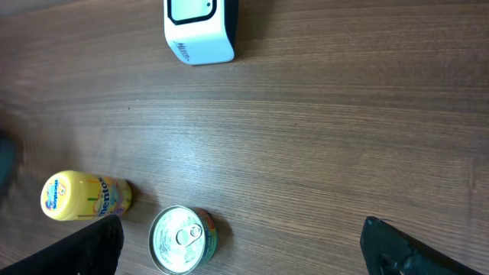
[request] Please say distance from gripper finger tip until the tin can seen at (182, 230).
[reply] roughly 0.210 m
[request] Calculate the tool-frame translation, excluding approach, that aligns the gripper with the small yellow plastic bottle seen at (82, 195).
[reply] left by 0.184 m; down by 0.107 m
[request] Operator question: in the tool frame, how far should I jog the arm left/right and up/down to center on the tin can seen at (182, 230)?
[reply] left by 0.069 m; down by 0.142 m
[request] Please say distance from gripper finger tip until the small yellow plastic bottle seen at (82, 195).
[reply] roughly 0.262 m
